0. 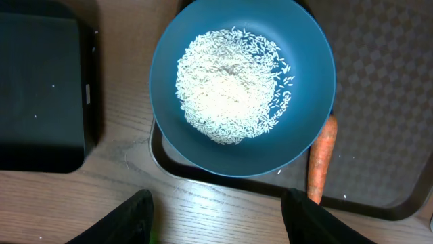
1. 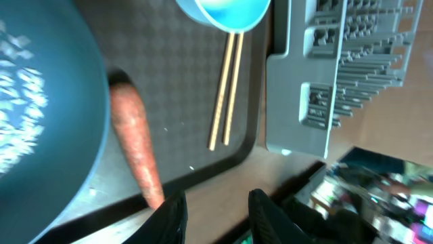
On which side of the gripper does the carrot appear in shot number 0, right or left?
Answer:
right
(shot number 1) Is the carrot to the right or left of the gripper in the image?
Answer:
left
